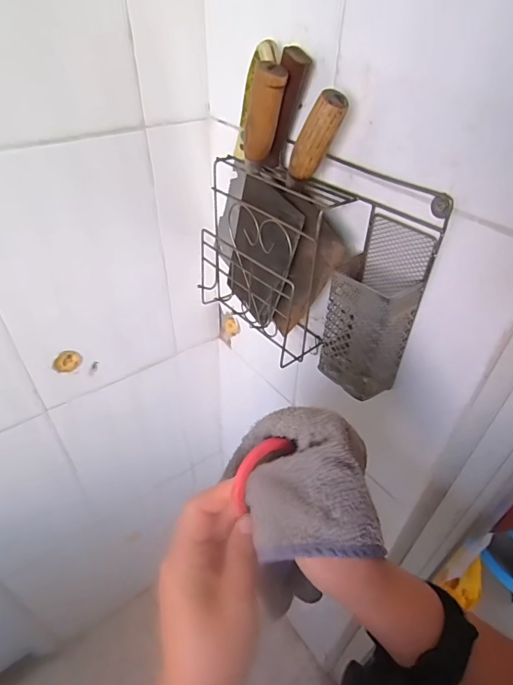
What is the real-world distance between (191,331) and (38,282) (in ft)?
1.008

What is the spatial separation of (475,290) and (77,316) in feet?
1.827

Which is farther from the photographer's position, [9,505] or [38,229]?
[9,505]

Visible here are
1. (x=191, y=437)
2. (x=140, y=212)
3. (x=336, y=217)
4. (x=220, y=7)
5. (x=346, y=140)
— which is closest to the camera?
(x=346, y=140)

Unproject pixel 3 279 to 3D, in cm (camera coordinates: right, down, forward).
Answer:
(-33.6, -8.3, 55.3)

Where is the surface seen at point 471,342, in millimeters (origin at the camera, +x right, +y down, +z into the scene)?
(207, 0, 400)

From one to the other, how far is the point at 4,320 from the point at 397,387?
53.9 cm

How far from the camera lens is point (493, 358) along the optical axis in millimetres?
385

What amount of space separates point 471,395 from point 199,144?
1.627 ft

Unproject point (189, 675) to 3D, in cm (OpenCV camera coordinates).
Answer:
(-3.8, 18.9, 22.7)

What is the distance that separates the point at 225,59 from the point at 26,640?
1.578 m

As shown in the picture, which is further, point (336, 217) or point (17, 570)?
point (17, 570)

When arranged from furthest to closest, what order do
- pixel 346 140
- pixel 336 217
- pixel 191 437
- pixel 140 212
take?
pixel 191 437 → pixel 140 212 → pixel 336 217 → pixel 346 140

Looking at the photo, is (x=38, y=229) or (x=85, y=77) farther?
(x=38, y=229)

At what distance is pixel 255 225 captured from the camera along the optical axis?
1.674 feet

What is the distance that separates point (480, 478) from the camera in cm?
44.4

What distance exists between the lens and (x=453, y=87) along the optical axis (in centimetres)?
33.2

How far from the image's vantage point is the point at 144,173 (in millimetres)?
592

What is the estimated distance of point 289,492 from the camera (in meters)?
0.266

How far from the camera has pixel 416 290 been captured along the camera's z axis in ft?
1.351

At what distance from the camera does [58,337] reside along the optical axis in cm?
65.1

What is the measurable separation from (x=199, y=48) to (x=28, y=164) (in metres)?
0.267

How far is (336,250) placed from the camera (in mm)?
435
